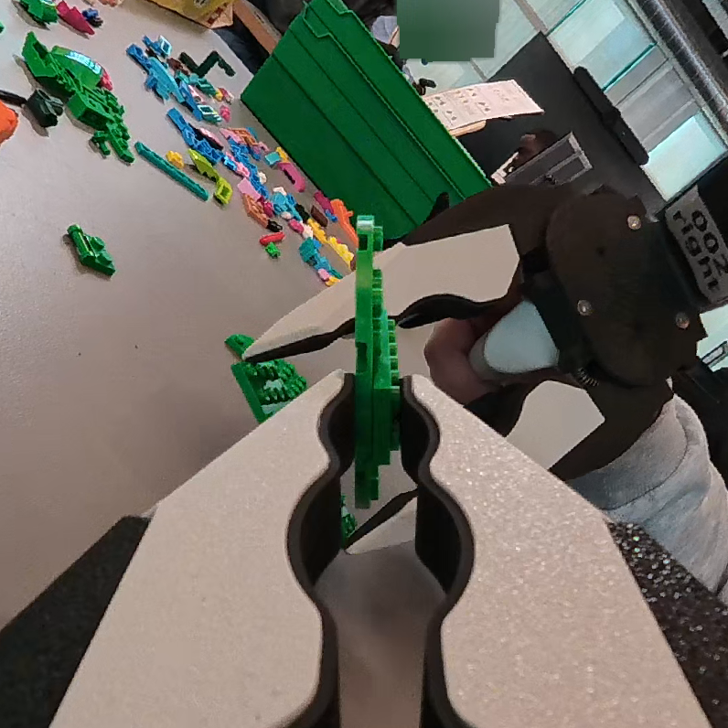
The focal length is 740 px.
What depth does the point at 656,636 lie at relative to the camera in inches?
2.96

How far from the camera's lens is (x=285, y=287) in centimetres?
44.5

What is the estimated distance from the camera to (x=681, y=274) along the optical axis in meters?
0.277

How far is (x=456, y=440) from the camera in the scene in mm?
110

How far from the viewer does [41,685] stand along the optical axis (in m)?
0.070

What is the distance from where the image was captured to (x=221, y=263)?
15.15 inches

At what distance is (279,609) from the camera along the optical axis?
0.079 metres
